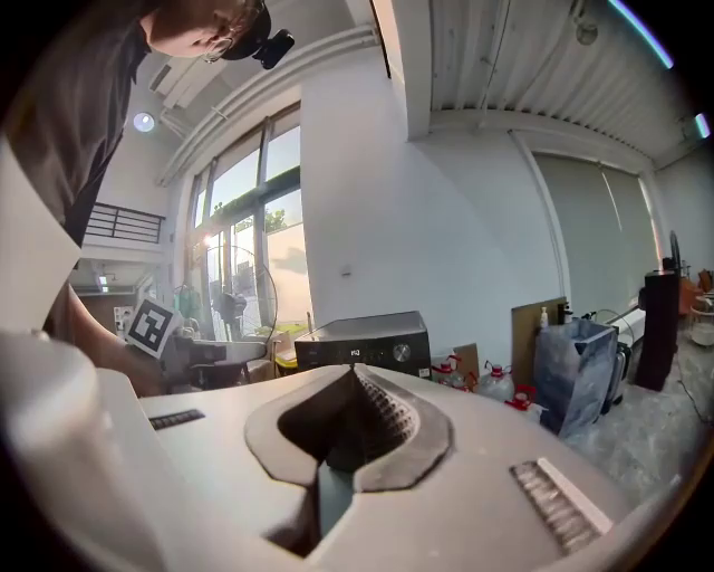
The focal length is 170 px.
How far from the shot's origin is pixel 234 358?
182mm

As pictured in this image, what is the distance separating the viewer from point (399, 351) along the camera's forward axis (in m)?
0.609

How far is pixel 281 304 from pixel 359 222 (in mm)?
1442

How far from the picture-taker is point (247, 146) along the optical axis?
2.421m

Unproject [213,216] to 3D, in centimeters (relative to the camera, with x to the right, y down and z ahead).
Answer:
(-268.0, -125.5, 241.4)

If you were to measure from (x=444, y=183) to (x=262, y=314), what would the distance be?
2571 mm

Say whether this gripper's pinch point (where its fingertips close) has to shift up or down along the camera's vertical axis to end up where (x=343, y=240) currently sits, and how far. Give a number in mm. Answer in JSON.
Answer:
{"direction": "up", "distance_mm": 441}

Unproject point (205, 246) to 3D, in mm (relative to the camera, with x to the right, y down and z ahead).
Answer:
(-2979, -738, 2573)

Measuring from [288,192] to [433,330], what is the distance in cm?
242.9

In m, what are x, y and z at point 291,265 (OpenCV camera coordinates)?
(-0.848, -0.238, 2.031)

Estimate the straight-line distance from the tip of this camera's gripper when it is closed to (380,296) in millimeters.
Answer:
1298

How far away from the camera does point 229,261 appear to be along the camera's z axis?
2337 millimetres

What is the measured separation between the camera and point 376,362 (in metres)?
0.630

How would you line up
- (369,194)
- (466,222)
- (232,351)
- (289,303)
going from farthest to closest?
1. (289,303)
2. (369,194)
3. (466,222)
4. (232,351)

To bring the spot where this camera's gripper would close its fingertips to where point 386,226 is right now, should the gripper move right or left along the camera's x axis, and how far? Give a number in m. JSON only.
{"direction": "right", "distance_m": 0.238}

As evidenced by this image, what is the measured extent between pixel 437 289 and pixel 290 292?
1672 millimetres

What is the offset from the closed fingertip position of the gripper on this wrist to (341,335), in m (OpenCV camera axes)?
(-0.072, 0.182, 0.644)

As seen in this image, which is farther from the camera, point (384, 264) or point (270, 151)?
point (270, 151)

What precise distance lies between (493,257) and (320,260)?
149.3 centimetres

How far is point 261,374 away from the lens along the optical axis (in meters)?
1.283

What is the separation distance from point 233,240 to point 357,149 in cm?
231.4

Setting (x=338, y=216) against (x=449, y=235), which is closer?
(x=449, y=235)

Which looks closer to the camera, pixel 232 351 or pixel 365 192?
pixel 232 351

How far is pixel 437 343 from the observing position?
1269 millimetres

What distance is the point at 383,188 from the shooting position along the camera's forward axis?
1374 mm

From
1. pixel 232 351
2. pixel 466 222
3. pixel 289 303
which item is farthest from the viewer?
pixel 289 303

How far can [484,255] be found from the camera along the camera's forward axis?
1167 mm
